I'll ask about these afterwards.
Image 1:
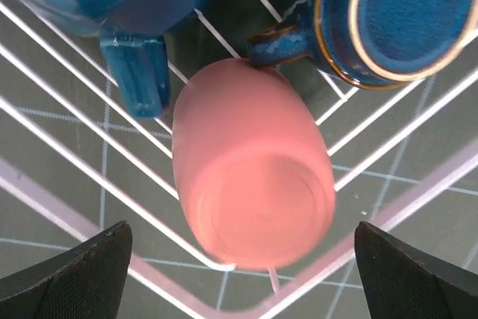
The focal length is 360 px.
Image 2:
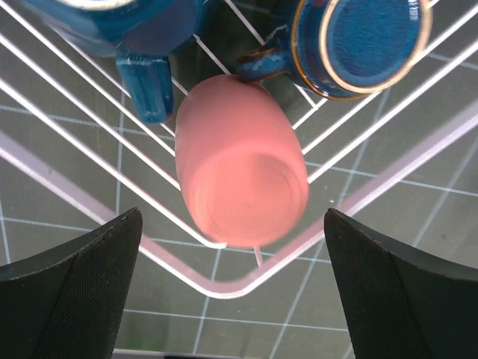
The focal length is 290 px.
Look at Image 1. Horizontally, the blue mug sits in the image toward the right.
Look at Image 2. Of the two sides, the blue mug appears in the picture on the right.
